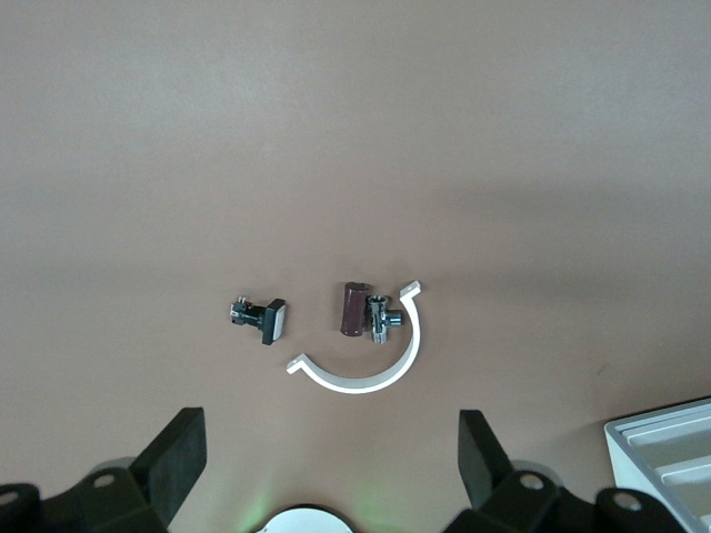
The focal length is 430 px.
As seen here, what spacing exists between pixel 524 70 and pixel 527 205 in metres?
0.144

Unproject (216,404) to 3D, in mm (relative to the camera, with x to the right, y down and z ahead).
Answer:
(-196, 183, 588)

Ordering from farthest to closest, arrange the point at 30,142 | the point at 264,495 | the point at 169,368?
1. the point at 264,495
2. the point at 169,368
3. the point at 30,142

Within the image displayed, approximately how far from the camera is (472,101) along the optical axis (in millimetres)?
462

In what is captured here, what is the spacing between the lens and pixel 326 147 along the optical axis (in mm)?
482

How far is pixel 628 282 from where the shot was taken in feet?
1.692

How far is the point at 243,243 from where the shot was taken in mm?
519

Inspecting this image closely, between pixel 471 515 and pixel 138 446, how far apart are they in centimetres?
66.1

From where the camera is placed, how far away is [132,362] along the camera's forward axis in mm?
574

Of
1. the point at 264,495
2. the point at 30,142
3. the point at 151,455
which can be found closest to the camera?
the point at 151,455

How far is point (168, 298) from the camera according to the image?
544 millimetres

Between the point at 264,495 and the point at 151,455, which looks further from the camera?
the point at 264,495

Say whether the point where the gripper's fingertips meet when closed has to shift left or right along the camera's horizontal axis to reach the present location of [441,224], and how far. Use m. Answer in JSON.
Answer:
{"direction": "right", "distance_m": 0.107}

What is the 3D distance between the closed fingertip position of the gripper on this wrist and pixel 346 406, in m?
0.435

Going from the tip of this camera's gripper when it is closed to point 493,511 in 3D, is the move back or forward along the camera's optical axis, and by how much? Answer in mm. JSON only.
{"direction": "back", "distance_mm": 73}

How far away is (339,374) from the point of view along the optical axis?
56.7 centimetres

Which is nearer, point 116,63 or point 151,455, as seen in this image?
point 151,455

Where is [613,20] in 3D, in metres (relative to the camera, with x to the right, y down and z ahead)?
(0.259, -0.255, 0.434)

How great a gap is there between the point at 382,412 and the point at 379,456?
2.91 inches

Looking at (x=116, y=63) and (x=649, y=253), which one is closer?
(x=116, y=63)

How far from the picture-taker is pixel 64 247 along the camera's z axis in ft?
1.735

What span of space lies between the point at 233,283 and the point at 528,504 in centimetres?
48.0

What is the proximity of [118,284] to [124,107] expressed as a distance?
0.215 m

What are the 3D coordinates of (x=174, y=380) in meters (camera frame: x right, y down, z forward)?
(-0.249, 0.147, 0.579)

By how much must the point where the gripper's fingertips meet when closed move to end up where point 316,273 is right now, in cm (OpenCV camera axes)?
(-4.2, -5.9, 36.2)

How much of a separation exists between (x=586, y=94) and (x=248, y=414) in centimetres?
56.9

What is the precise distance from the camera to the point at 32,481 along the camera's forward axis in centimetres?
64.0
